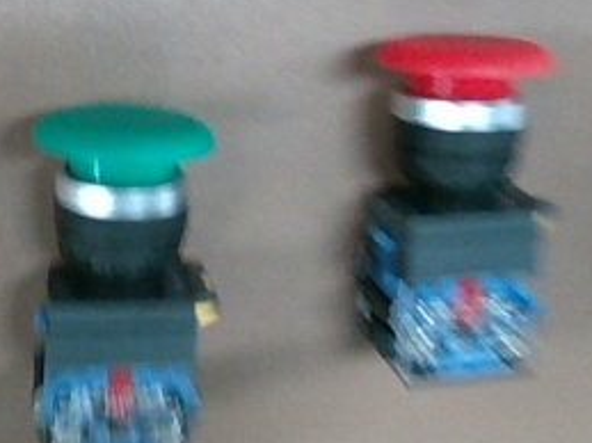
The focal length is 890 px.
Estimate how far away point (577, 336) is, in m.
0.240
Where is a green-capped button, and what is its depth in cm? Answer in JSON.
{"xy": [108, 145], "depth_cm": 17.6}
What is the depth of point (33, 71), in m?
0.198
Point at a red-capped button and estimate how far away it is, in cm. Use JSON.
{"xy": [444, 67], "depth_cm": 18.6}
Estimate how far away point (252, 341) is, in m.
0.222
